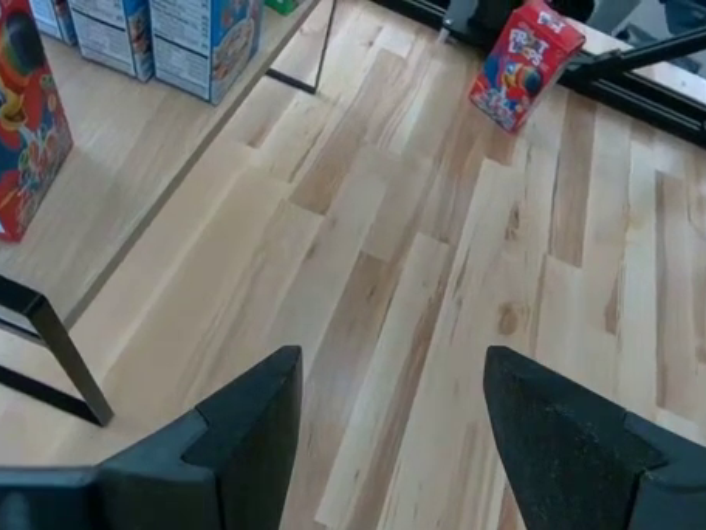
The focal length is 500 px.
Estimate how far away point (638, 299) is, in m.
0.525
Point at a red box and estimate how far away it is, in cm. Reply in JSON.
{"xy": [539, 41], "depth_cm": 52.7}
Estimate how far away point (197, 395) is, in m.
0.373
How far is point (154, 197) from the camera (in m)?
0.276
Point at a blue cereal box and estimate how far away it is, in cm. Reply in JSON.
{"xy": [126, 48], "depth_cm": 29.2}
